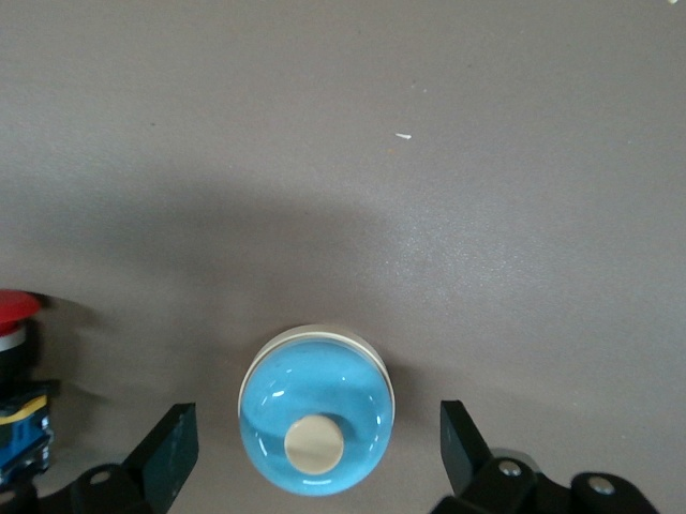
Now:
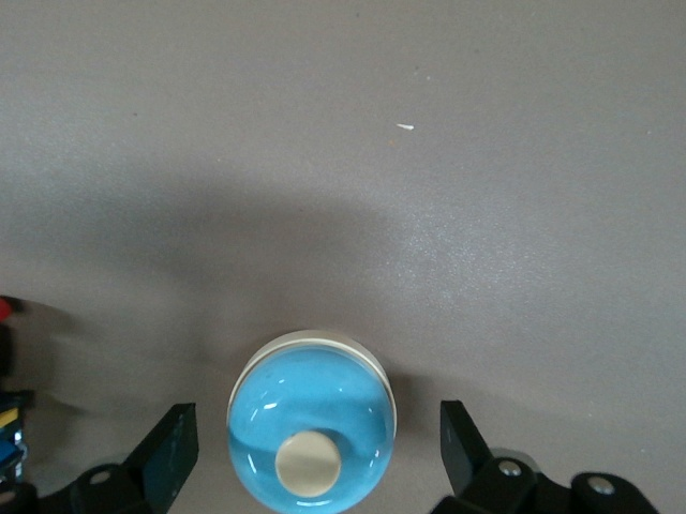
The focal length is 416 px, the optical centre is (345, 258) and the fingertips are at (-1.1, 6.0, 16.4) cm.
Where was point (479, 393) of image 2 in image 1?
[471, 383]
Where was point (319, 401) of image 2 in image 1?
[323, 389]
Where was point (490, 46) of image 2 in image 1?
[482, 61]
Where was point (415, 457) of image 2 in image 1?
[412, 442]
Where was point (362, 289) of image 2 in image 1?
[363, 287]
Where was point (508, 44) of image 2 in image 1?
[499, 59]
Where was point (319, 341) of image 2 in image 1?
[323, 334]
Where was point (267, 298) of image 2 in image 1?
[275, 294]
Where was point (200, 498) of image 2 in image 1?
[214, 480]
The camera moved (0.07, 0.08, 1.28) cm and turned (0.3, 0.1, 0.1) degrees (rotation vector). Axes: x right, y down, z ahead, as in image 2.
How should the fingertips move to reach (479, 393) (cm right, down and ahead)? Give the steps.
Same point in image 1: (471, 383)
Lens distortion: small
Without the rotation = (471, 383) rotated by (-0.3, -0.1, -0.1) degrees = (471, 385)
Parallax in x = 471 - 479 = -8 px, too small to triangulate
Depth: about 16.8 cm
Right of the camera = (x - centre x) * depth / focal length = (479 - 345) * 16.8 / 416 = 5.4 cm
Down from the camera = (y - centre y) * depth / focal length = (393 - 258) * 16.8 / 416 = 5.5 cm
Offset = (right, down, depth) - fingertips = (5.4, 5.5, 16.8) - (-1.1, 6.0, 16.4) = (6.5, -0.5, 0.4) cm
Is that point where the fingertips would close? no
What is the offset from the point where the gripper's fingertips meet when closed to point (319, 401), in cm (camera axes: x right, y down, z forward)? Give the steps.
Same point in image 1: (323, 389)
Lens distortion: small
Without the rotation = (323, 389) rotated by (-0.3, -0.1, -0.1) degrees = (322, 391)
Parallax in y = 391 - 401 = -10 px
Pixels from centre = 391 - 258 = 133 px
Depth = (focal length * move down - pixels from centre * move ahead) / parallax = (416 * 0.08 - 133 * 1.28) / (-10) = (33.28 - 170.24) / (-10) = -136.96 / (-10) = 13.7 cm
Right of the camera = (x - centre x) * depth / focal length = (319 - 345) * 13.7 / 416 = -0.9 cm
Down from the camera = (y - centre y) * depth / focal length = (401 - 258) * 13.7 / 416 = 4.7 cm
Offset = (right, down, depth) - fingertips = (-0.9, 4.7, 13.7) - (-1.1, 6.0, 16.4) = (0.2, -1.3, -2.7) cm
Is that point where the fingertips would close? maybe
